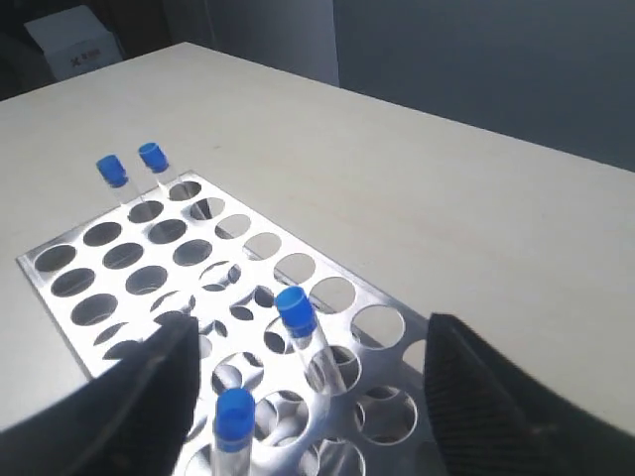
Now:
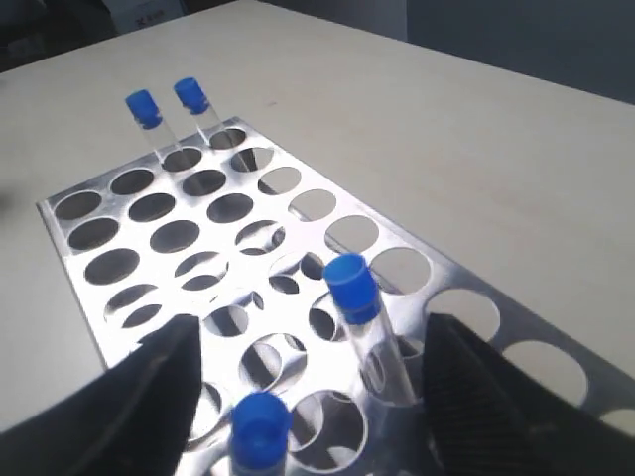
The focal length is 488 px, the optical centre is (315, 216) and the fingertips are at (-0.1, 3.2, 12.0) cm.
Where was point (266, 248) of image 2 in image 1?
[222, 283]
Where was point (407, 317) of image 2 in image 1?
[338, 331]
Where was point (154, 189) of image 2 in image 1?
[123, 240]
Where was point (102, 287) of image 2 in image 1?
[88, 327]
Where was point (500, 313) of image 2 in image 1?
[405, 322]
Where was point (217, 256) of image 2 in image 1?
[184, 294]
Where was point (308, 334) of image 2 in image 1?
[265, 350]
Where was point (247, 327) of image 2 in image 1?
[211, 352]
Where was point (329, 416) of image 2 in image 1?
[282, 415]
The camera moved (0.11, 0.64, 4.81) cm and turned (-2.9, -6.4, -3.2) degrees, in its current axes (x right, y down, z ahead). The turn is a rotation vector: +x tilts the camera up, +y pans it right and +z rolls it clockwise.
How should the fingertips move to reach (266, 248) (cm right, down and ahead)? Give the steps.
Same point in image 1: (222, 283)
Lens distortion: small
Without the rotation = (222, 283) rotated by (2.9, 6.4, 3.2) degrees = (275, 253)
Parallax in x = 275 − 266 = 9 px, too small to triangulate
Depth by eye ≈ 19.4 cm
Right of the camera = (x − centre x) × depth ÷ focal length = (266 − 315) × 19.4 ÷ 488 = -1.9 cm
Down from the camera = (y − centre y) × depth ÷ focal length = (248 − 216) × 19.4 ÷ 488 = 1.3 cm
Offset = (right, down, depth) − fingertips = (-1.9, 1.3, 19.4) − (-0.1, 3.2, 12.0) = (-1.8, -1.9, 7.4) cm
Would the fingertips close on that exact spot? no
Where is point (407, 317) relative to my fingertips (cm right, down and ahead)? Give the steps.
Same point in image 1: (338, 331)
Lens distortion: small
Without the rotation = (338, 331) rotated by (2.9, 6.4, 3.2) degrees = (387, 309)
Parallax in x = 387 − 407 = -20 px
Pixels from centre = 387 − 315 = 72 px
Depth = (focal length × move right − pixels from centre × move ahead) ÷ parallax = (488 × 0.11 − 72 × 4.81) ÷ (-20) = (53.68 − 346.32) ÷ (-20) = -292.64 ÷ (-20) = 14.6 cm
Right of the camera = (x − centre x) × depth ÷ focal length = (407 − 315) × 14.6 ÷ 488 = 2.8 cm
Down from the camera = (y − centre y) × depth ÷ focal length = (317 − 216) × 14.6 ÷ 488 = 3.0 cm
Offset = (right, down, depth) − fingertips = (2.8, 3.0, 14.6) − (-0.1, 3.2, 12.0) = (2.9, -0.2, 2.6) cm
Would the fingertips close on that exact spot? no
